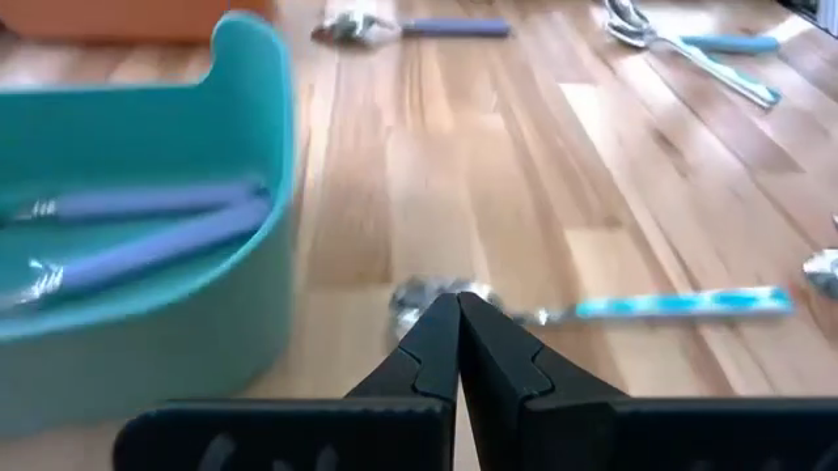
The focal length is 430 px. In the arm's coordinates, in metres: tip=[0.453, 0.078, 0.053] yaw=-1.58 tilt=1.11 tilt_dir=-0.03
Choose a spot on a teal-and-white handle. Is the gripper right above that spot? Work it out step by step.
Teal-and-white handle: pixel (764, 301)
Where the gripper would land: (442, 409)
Error right in the image ≈ 0.144 m
Error up in the image ≈ 0.047 m
Image right, in the arm's axes = (cos(yaw), sin(yaw)) = (cos(-1.58), sin(-1.58)) = (-0.009, -1.000)
Image up, in the arm's axes = (-sin(yaw), cos(yaw)) = (1.000, -0.009)
Move = error right × image right + error up × image up = 0.144 × (-0.009, -1.000) + 0.047 × (1.000, -0.009) = (0.046, -0.144) m
Target = tip + move = (0.453, 0.078) + (0.046, -0.144) = (0.499, -0.066) m
Length of the move = √(0.046² + (-0.144)²) = 0.151 m
Lined up (within 0.02 m)? 0.151 ≥ 0.02, so no
